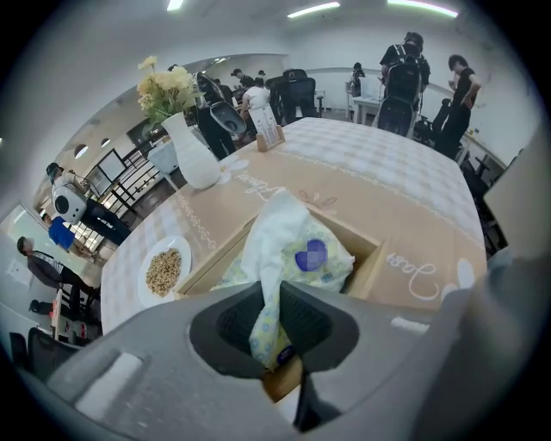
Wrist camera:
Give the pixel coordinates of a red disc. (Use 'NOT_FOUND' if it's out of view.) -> NOT_FOUND
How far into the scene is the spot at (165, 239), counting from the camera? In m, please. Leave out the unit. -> 0.235
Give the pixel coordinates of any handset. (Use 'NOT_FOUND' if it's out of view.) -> NOT_FOUND
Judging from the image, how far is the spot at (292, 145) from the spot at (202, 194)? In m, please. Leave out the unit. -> 0.329
